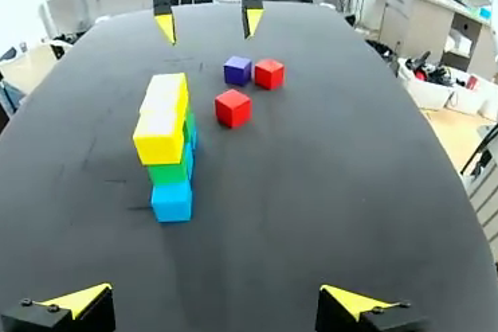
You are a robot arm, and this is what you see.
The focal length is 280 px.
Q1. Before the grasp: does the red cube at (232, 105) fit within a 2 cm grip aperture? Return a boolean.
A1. false

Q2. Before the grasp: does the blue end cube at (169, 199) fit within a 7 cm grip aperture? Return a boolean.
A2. true

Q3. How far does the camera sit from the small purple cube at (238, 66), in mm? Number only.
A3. 365

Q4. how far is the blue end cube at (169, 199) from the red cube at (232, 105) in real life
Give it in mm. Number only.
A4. 140

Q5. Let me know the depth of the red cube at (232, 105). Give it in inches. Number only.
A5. 12.2

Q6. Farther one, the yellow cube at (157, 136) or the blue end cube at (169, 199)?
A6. blue end cube

